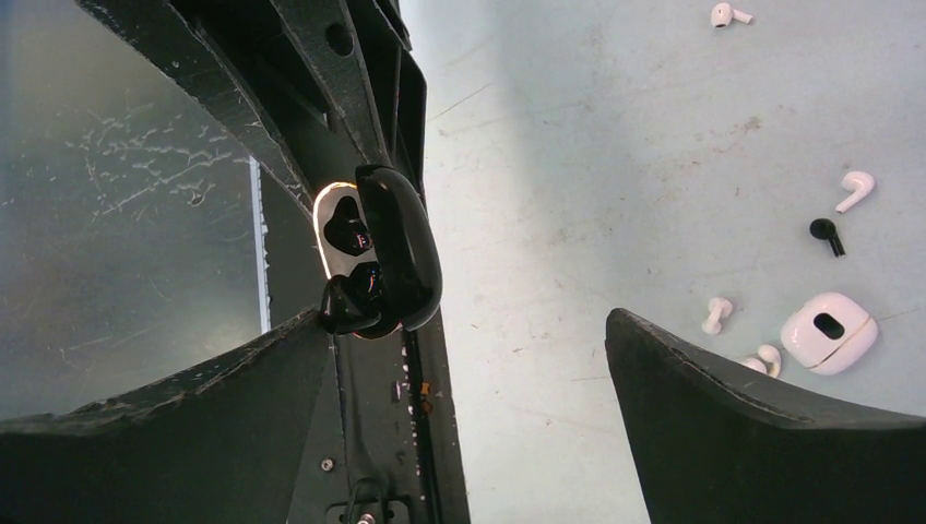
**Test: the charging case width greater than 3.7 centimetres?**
Yep.

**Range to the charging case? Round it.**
31 centimetres.

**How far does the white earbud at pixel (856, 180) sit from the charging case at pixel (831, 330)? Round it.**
11 centimetres.

